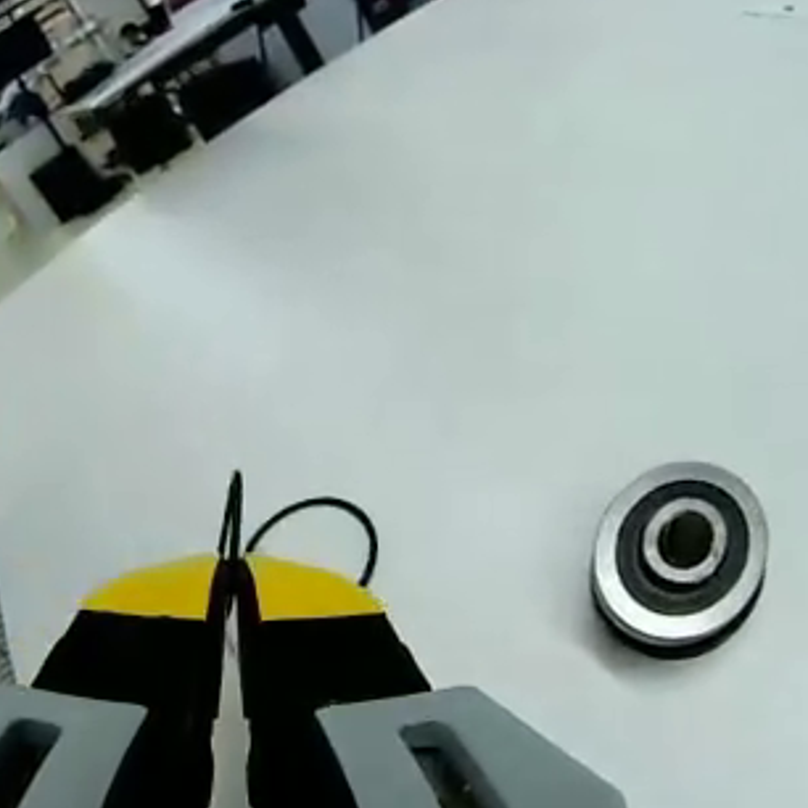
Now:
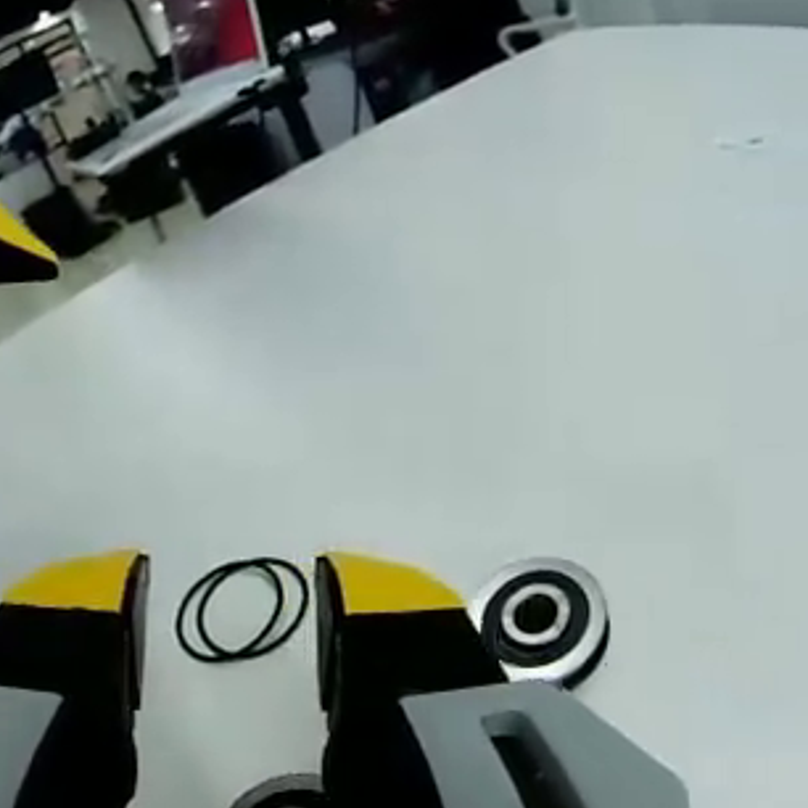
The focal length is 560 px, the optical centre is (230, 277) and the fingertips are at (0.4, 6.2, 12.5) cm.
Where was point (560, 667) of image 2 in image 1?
[717, 613]
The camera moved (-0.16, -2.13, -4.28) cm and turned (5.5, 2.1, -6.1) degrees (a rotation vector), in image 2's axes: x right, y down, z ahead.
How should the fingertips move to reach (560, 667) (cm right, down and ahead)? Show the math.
In image 1: (717, 613)
Lens distortion: too large to triangulate
Depth by eye ~ 9.9 cm
Right of the camera ~ 8.5 cm
Down from the camera ~ 10.0 cm
Offset = (right, down, depth) - fingertips = (8.5, 10.0, 9.9) - (0.4, 6.2, 12.5) = (8.1, 3.8, -2.6) cm
Is that point where the fingertips would close? no
